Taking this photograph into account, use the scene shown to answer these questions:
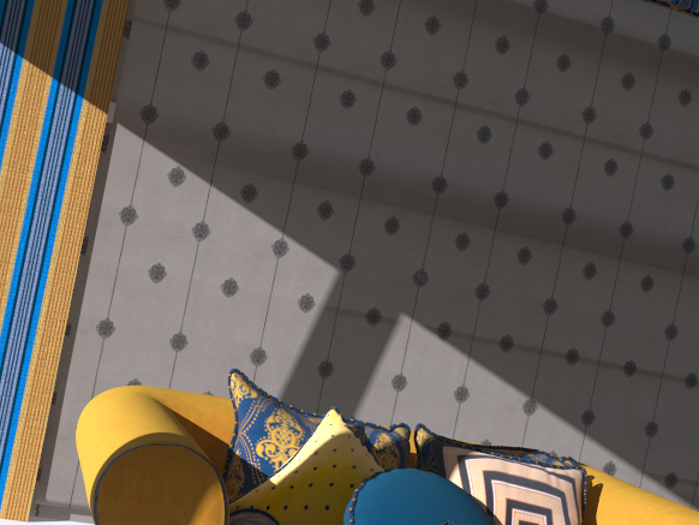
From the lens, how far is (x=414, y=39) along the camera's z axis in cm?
475

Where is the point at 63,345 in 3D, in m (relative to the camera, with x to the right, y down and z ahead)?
(-1.19, 0.34, 4.38)

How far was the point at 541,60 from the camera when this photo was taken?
4939mm

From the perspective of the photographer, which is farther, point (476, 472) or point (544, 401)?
point (544, 401)

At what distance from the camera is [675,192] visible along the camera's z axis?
5.17 m

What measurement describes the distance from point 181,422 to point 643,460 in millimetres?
2829

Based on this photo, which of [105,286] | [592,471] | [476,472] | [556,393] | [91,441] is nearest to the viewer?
[91,441]

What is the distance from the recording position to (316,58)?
15.1 feet

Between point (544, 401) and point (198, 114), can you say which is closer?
point (198, 114)

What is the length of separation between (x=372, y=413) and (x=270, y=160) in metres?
1.20

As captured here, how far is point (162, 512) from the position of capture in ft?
7.57

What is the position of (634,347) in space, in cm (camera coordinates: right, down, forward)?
(136, 41, 512)

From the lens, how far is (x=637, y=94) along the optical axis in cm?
509

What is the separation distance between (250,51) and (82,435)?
7.00 ft

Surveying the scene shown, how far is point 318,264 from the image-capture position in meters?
4.63

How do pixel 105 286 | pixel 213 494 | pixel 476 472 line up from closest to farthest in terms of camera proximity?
pixel 213 494
pixel 476 472
pixel 105 286

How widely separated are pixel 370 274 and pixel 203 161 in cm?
88

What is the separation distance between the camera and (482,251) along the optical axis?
4865mm

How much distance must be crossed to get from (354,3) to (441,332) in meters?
1.50

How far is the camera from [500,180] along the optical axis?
489 centimetres

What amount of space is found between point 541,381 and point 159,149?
204 centimetres

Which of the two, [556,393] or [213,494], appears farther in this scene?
[556,393]

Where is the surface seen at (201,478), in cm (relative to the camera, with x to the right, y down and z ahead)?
(-33, 48, 234)
